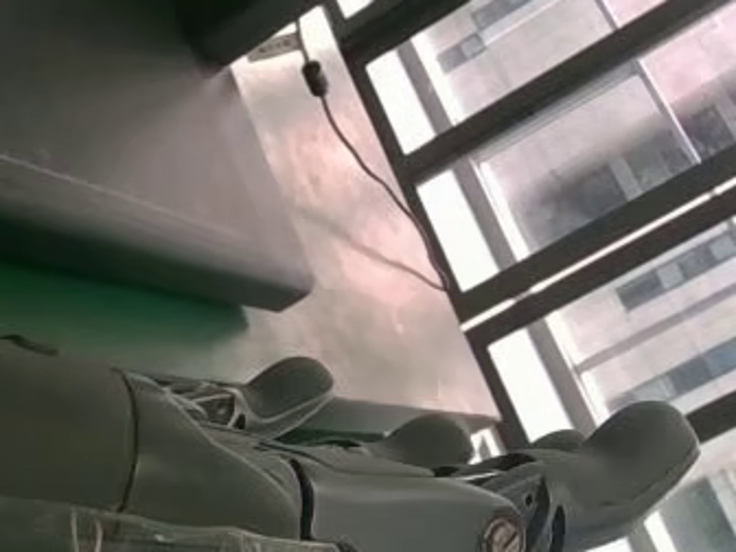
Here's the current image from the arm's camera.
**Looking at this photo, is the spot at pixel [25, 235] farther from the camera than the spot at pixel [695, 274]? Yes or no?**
No

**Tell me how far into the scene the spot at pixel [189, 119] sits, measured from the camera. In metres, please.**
0.46 m

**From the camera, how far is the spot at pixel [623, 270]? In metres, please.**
2.88 m

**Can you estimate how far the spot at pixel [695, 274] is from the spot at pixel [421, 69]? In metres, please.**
1.26 m

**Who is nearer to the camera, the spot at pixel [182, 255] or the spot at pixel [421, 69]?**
The spot at pixel [182, 255]

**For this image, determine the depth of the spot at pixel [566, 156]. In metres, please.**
3.04 m

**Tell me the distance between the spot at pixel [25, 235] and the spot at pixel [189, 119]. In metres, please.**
0.14 m

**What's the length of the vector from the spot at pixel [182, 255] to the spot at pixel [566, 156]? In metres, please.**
2.76 m

